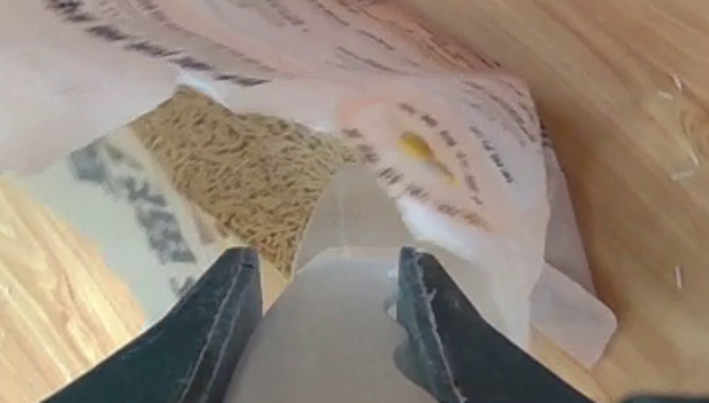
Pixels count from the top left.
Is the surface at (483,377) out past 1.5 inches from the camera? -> Yes
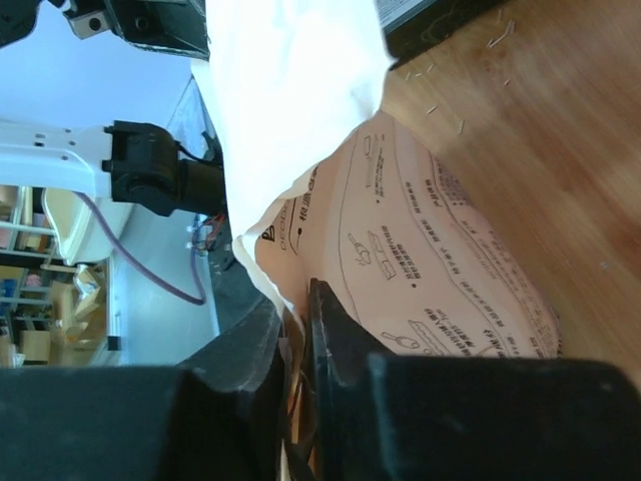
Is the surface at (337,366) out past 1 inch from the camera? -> Yes
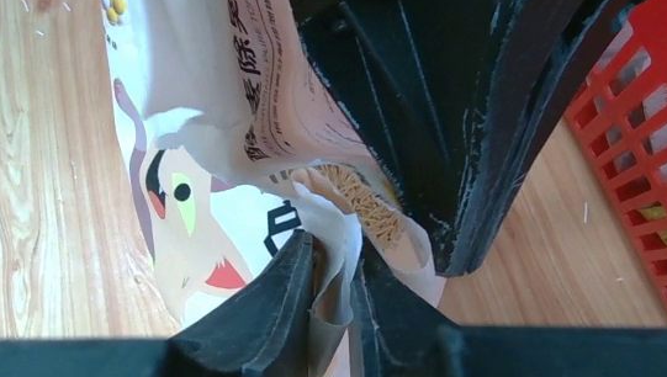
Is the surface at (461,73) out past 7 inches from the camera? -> No
